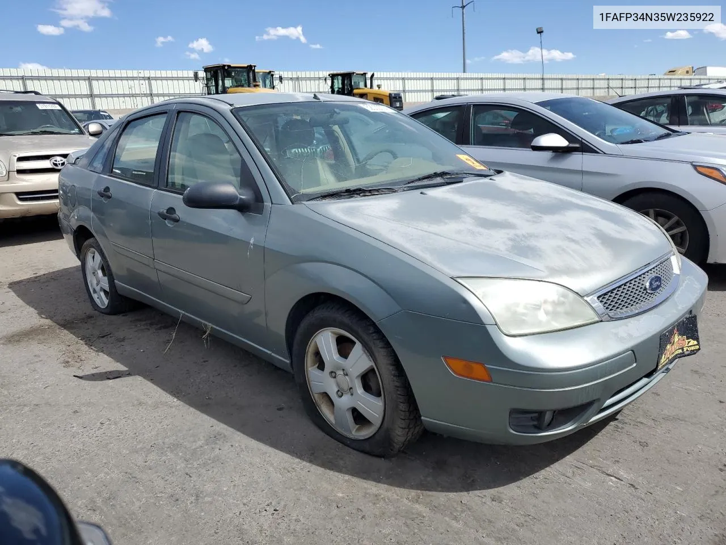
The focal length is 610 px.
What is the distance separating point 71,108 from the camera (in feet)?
106

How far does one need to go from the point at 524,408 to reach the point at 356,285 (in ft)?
2.61

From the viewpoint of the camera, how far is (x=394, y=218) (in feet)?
8.96

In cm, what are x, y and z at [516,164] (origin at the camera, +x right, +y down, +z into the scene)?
(141, -99, 559)

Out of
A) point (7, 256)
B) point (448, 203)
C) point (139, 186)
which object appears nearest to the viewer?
point (448, 203)

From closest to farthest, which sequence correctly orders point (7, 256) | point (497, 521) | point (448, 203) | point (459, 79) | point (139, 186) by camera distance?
point (497, 521), point (448, 203), point (139, 186), point (7, 256), point (459, 79)

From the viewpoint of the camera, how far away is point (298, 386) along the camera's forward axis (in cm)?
291

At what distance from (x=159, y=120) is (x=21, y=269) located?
3.39m

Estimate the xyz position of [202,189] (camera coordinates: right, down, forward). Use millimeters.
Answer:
(-781, -402, 2979)

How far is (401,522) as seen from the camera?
7.50 ft

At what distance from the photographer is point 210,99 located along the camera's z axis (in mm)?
3625

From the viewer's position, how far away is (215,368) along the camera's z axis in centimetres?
370

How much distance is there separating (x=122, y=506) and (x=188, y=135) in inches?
82.6

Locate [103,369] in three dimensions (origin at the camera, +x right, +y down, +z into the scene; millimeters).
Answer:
(-1595, 598, 3756)

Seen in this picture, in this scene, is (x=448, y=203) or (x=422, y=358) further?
(x=448, y=203)

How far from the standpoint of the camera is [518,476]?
255cm

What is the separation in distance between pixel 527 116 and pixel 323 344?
12.5 ft

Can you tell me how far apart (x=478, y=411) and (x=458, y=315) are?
1.24ft

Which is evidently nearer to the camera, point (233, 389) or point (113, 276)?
point (233, 389)

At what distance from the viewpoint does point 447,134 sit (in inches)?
242

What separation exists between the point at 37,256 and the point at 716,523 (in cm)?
690

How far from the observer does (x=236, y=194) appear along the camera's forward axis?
118 inches

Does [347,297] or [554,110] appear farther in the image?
[554,110]
